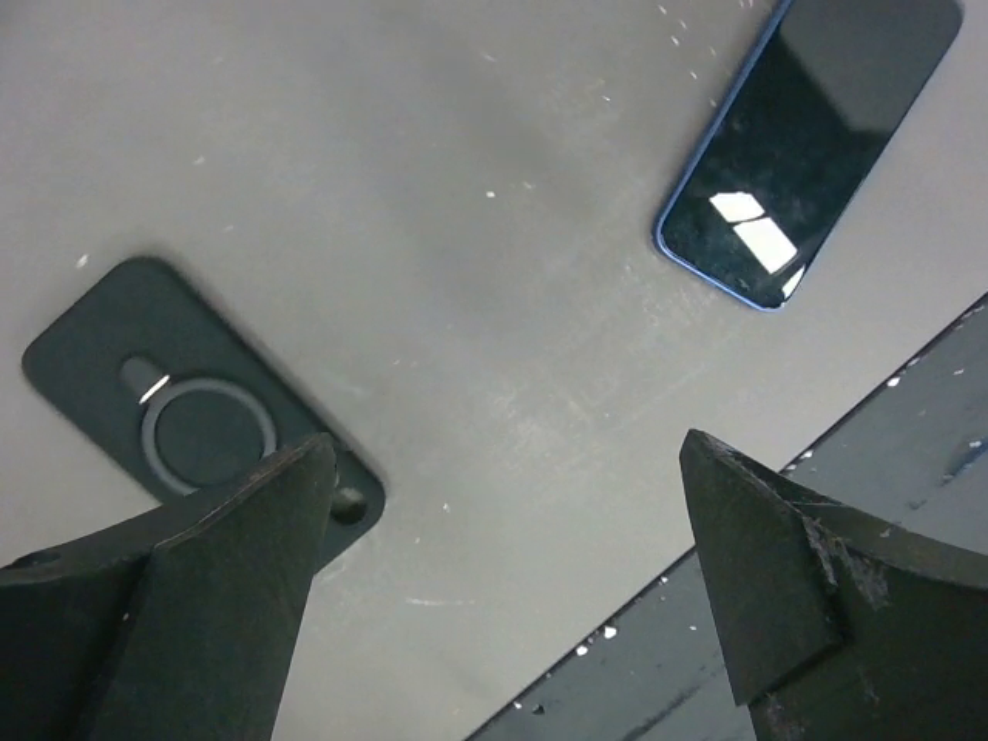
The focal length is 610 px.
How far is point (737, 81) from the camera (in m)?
0.251
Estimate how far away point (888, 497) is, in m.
0.300
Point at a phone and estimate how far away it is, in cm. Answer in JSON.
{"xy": [835, 70], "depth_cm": 25.4}
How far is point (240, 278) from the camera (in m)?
0.252
